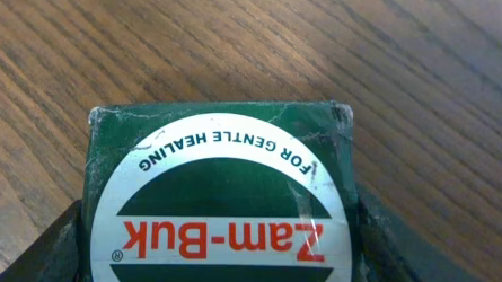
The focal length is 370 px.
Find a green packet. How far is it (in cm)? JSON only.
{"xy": [220, 209], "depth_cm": 7.6}
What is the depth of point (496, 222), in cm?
10.3
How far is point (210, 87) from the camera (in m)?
0.117
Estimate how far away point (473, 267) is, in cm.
9.9
